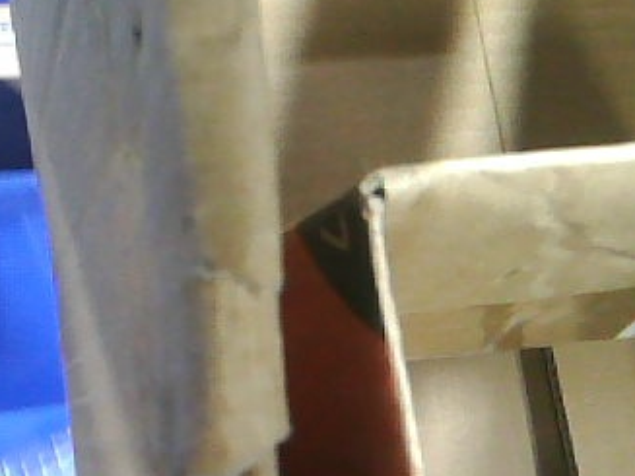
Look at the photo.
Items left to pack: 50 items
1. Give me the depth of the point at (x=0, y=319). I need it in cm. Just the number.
58.4
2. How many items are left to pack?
50 items
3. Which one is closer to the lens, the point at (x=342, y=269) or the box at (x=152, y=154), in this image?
box at (x=152, y=154)
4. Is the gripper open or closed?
Can't tell; no gripper is clearly visible.
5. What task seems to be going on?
The camera seems to be looking into cardboard boxes, perhaps to pick or pack something.
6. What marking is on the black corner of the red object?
A light V-shaped mark
